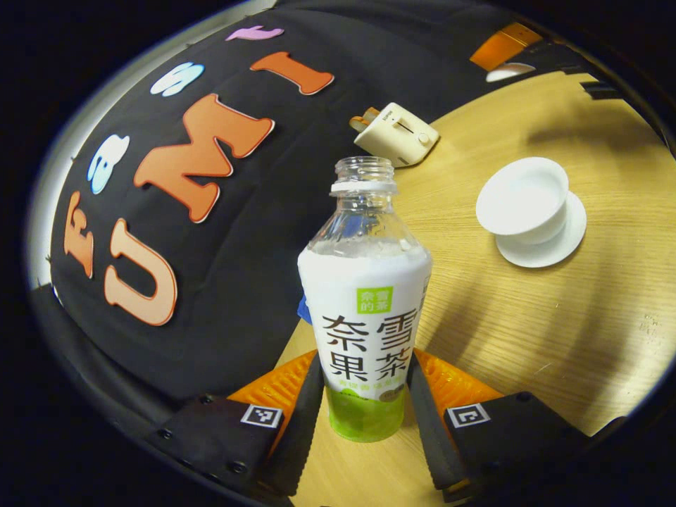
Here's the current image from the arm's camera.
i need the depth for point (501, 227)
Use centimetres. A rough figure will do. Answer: 14
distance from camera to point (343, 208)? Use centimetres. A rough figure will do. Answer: 10
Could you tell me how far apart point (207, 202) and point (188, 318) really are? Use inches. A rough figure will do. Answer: 15
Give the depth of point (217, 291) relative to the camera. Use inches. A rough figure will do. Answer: 22
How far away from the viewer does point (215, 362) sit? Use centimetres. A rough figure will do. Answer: 56
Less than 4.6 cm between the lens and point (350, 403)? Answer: No
